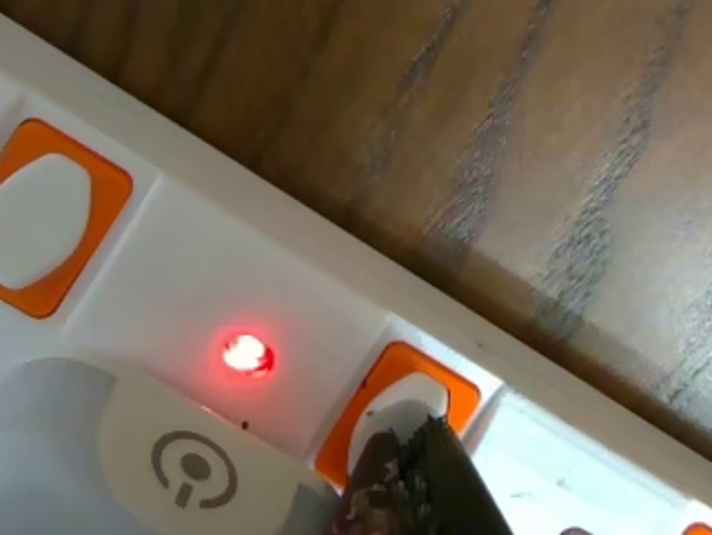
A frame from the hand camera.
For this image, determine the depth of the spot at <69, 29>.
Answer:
Approximately 102 millimetres.
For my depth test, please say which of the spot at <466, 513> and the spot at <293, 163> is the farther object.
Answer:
The spot at <293, 163>.
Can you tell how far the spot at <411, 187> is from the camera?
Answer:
Approximately 108 millimetres.
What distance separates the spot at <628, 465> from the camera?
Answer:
Approximately 107 millimetres.
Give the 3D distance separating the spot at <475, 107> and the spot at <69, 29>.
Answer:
Approximately 59 millimetres.
